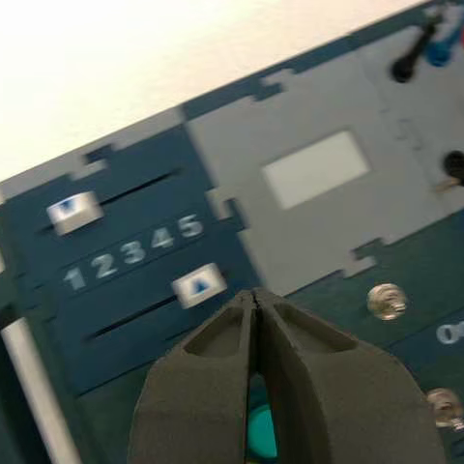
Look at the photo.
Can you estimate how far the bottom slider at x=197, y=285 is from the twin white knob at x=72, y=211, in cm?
about 7 cm
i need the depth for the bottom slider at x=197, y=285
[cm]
about 19 cm
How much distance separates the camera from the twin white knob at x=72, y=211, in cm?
about 19 cm
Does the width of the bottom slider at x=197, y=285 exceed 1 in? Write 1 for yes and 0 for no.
0
